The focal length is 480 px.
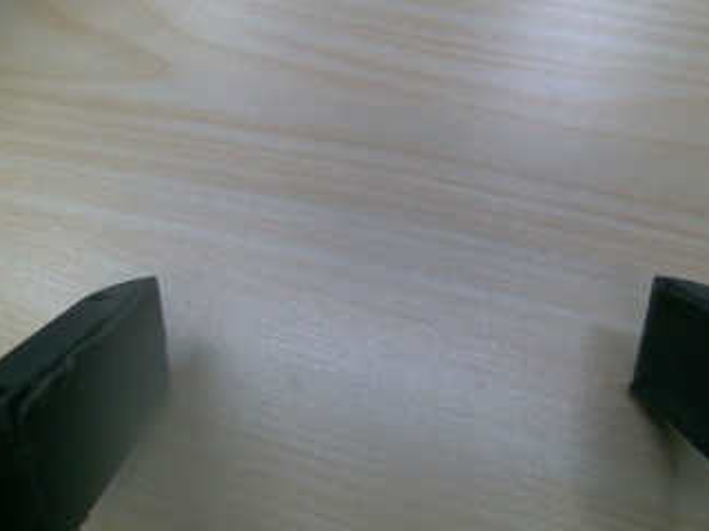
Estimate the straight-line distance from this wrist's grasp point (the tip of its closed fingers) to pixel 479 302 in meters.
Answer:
0.02

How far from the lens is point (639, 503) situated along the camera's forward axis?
0.09 metres

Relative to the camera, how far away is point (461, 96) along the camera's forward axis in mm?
132

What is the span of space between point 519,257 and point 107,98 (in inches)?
4.62

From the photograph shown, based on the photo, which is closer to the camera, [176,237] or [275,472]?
[275,472]

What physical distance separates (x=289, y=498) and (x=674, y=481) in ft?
0.24

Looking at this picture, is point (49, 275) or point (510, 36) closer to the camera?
point (49, 275)

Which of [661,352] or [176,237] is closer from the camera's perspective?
[661,352]

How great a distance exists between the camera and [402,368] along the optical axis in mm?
99

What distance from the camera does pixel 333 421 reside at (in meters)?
0.09

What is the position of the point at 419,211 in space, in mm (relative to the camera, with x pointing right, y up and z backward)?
(16, 13, -116)

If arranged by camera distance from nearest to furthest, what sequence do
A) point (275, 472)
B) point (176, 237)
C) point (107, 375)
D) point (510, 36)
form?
point (107, 375) < point (275, 472) < point (176, 237) < point (510, 36)

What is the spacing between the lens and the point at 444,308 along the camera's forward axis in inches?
4.13

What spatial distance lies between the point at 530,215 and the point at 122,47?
0.13 metres

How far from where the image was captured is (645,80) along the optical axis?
5.30 inches

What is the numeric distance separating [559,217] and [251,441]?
0.09 metres

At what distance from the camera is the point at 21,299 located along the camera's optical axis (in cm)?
10.6

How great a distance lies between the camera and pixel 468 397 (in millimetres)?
96

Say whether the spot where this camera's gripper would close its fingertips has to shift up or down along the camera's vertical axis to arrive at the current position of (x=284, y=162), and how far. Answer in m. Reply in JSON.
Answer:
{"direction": "up", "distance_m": 0.033}

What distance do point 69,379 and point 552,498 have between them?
0.08 m

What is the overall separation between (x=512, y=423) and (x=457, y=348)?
18 mm

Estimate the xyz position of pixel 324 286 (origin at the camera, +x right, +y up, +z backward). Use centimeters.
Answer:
(-0.7, -0.5, -10.7)

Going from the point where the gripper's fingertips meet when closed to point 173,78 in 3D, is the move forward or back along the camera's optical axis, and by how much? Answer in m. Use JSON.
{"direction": "forward", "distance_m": 0.024}

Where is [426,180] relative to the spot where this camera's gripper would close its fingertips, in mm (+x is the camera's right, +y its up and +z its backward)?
(8, 28, -8)

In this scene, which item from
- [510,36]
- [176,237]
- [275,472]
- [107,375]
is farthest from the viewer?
[510,36]

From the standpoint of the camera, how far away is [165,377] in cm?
9.5

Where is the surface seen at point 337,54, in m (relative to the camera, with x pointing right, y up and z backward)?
(-0.005, 0.062, -0.140)
